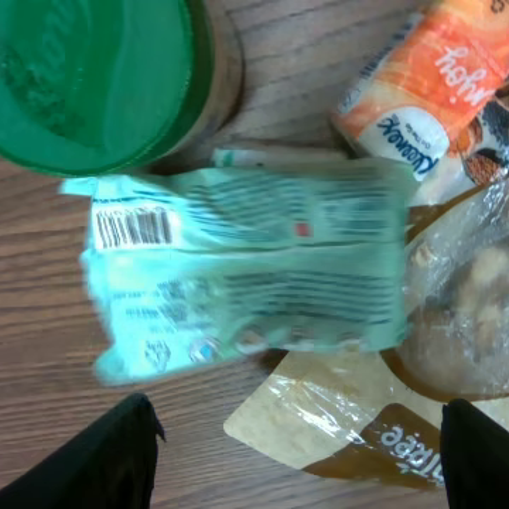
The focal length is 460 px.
How much higher or lower than the tool line is the green lid, as seen by the wrist camera?
[A] up 2.5 in
[B] down 2.5 in
[A]
How much higher or lower than the tool line is the green packet, as seen by the wrist camera (inches)?
Up 0.3 in.
Does the TCP fall short of the green packet after 1 in along its heading?
[A] No
[B] Yes
[B]
How far forward must the end effector still travel before its fingertips come level with the green lid?
[A] 15.3 in
[B] 1.7 in
[C] 3.6 in
[D] 7.4 in
[B]
Tell me the sideways distance I'd have to cover to line up with the green lid.
[A] right 2.3 in
[B] left 2.3 in
[B]
Is the green packet on the left or right of the gripper as seen in the photo?
[A] left
[B] right
[A]
